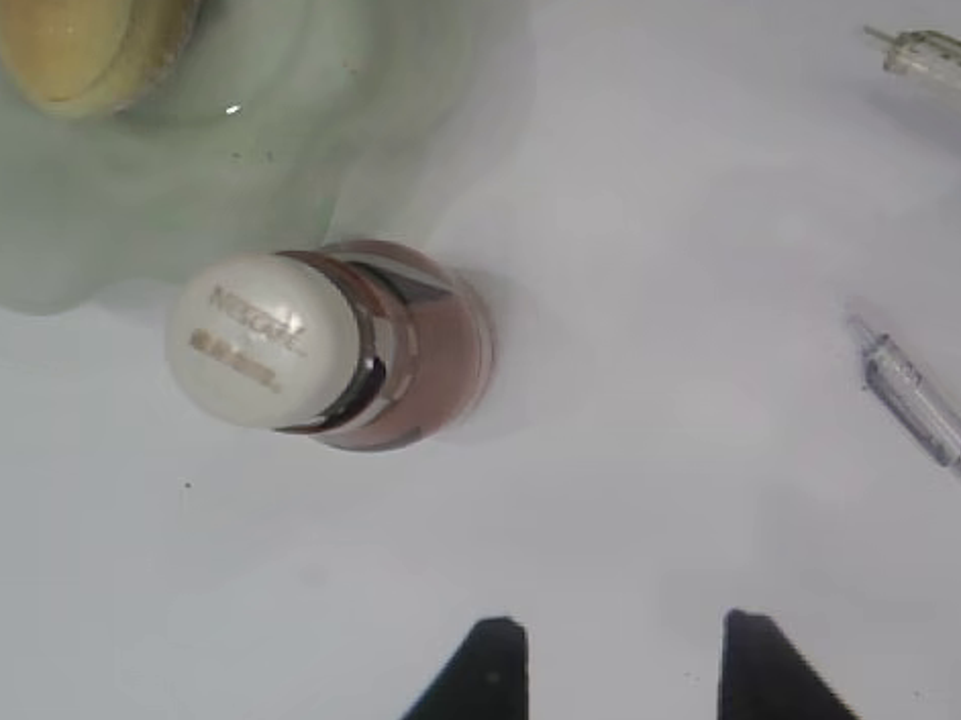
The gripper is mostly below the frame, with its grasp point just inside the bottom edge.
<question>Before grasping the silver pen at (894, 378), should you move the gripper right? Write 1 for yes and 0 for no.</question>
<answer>1</answer>
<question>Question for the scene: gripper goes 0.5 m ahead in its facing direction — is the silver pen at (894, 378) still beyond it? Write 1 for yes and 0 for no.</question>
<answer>0</answer>
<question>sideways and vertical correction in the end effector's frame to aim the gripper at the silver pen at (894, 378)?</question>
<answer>right by 0.094 m, then down by 0.033 m</answer>
